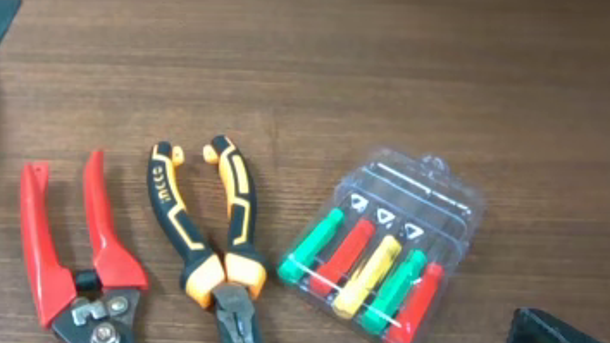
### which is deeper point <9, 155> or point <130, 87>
point <130, 87>

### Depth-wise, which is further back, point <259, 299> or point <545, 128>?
point <545, 128>

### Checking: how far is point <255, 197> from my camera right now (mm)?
298 millimetres

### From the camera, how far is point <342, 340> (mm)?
269 millimetres

